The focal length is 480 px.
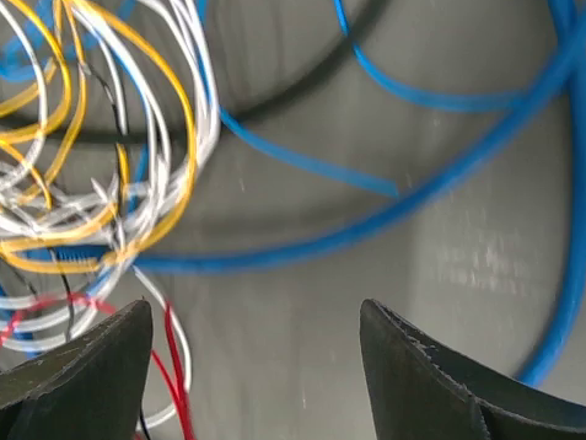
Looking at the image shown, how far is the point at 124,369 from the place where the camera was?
11.3 centimetres

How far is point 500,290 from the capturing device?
0.167 meters

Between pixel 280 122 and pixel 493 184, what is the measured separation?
72 millimetres

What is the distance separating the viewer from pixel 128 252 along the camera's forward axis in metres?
0.172

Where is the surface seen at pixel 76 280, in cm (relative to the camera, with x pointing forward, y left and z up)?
(18.9, 8.7, -2.5)

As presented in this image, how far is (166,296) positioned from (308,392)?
6.8 cm

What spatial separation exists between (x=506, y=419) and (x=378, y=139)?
110 mm

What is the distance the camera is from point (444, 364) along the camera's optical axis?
9.5cm

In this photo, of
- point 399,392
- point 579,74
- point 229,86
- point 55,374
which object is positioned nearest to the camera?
point 55,374

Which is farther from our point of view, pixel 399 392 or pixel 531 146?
pixel 531 146

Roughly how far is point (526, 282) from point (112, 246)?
148 mm

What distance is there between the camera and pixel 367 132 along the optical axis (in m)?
0.161

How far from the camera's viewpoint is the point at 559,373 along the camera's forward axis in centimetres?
16.9

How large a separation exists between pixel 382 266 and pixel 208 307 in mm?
69

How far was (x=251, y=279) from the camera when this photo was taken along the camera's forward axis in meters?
0.180

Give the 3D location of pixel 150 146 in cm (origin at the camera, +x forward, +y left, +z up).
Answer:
(16.5, 4.9, 2.5)

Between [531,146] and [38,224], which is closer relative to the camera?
[531,146]

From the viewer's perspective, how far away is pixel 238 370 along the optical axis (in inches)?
7.52

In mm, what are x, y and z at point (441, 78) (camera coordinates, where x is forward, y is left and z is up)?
(154, -46, 44)

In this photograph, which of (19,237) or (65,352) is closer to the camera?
(65,352)

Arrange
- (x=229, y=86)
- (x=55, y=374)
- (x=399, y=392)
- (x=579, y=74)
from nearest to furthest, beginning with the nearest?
1. (x=55, y=374)
2. (x=399, y=392)
3. (x=579, y=74)
4. (x=229, y=86)

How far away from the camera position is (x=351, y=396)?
0.608ft

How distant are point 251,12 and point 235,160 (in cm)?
4.8
